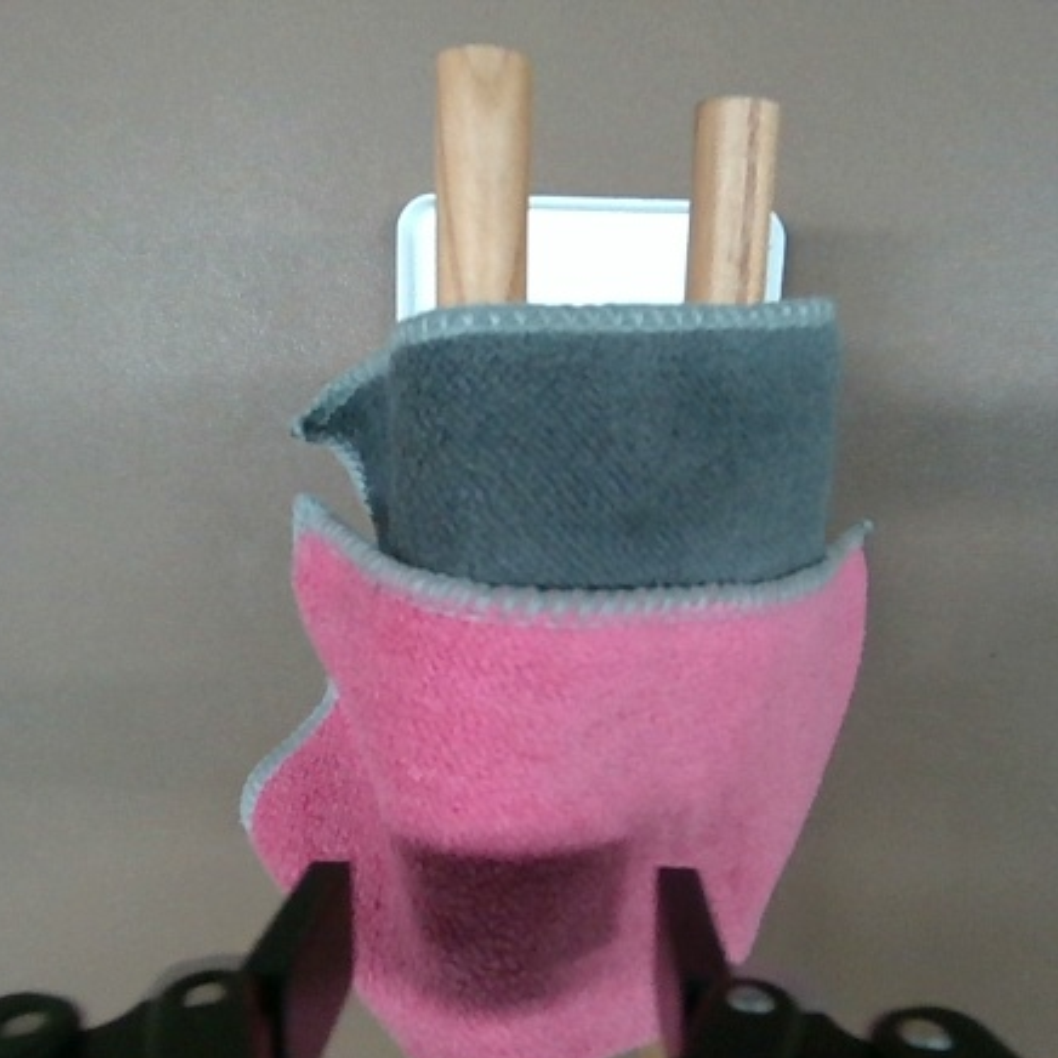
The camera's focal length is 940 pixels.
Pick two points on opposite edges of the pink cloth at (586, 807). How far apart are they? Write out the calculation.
Physical size ≈ 11.8 cm
Opposite edges: (247, 788), (801, 820)
Size in pixels = sqrt((801 - 247)^2 + (820 - 788)^2) = 555 px
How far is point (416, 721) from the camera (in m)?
0.152
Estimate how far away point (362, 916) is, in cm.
17.7
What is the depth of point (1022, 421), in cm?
27.7
